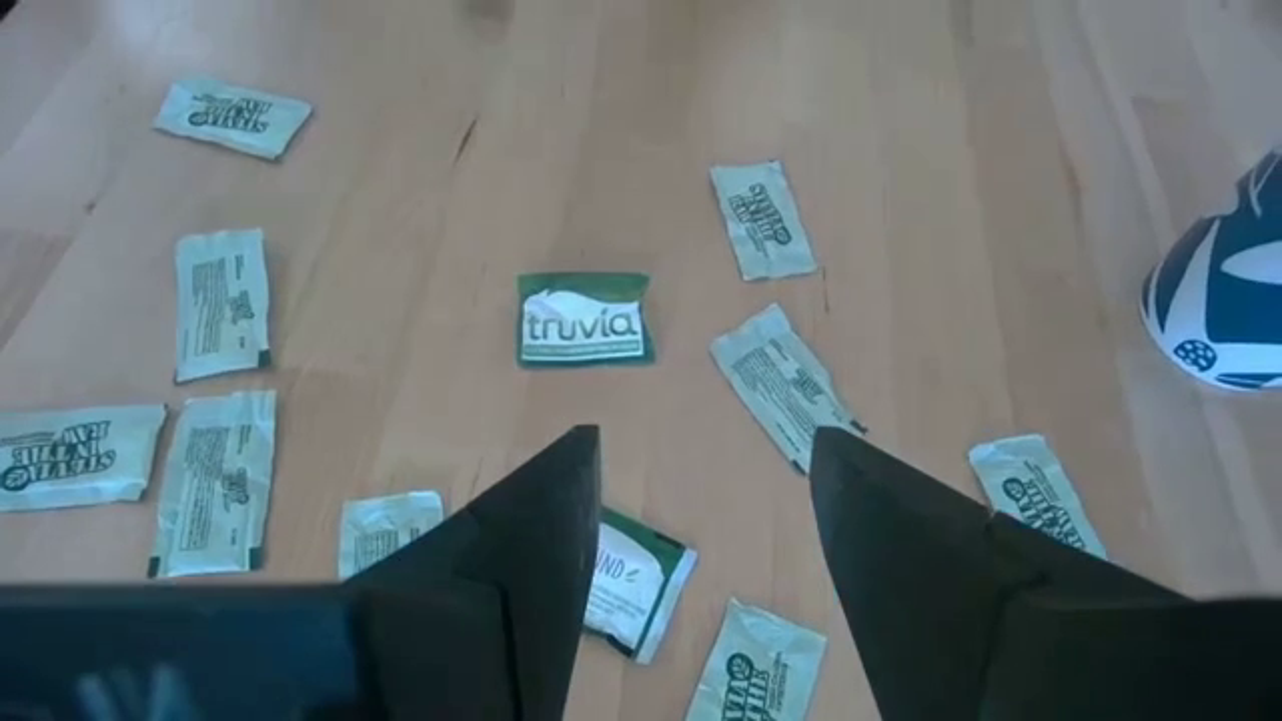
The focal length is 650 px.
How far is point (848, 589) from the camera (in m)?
0.090
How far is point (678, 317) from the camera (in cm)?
26.1
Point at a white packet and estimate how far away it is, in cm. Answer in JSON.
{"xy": [77, 453], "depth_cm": 21.7}
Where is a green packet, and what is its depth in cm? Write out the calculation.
Location: (581, 323)
Edge pixels: (517, 320), (644, 320)
Size in the image = 644 - 517 = 127 px
Actual size ~ 4.9 cm
Depth = focal length * actual size / size in the image = 650 * 4.9 / 127 = 25.1 cm
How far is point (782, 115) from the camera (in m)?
0.316
